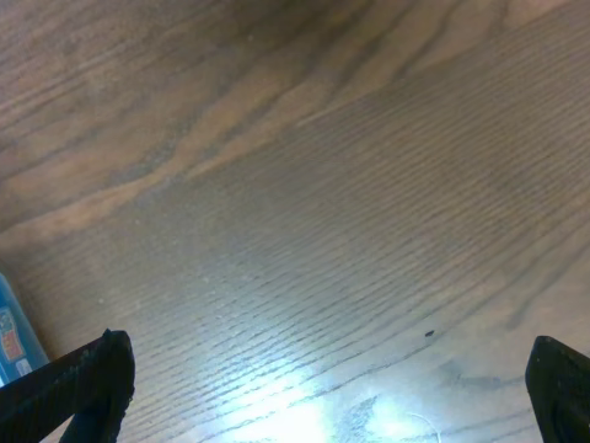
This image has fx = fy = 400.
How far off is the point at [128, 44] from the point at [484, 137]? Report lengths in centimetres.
Best guess: 22.6 centimetres.
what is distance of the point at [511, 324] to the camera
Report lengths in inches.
Close to 9.9 inches.
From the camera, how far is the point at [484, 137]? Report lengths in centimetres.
It's roughly 24.3 centimetres from the lens.
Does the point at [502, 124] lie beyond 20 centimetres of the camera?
yes
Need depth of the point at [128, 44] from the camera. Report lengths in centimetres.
Looks like 24.7 centimetres.
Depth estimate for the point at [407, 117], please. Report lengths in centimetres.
I'd estimate 24.4 centimetres.
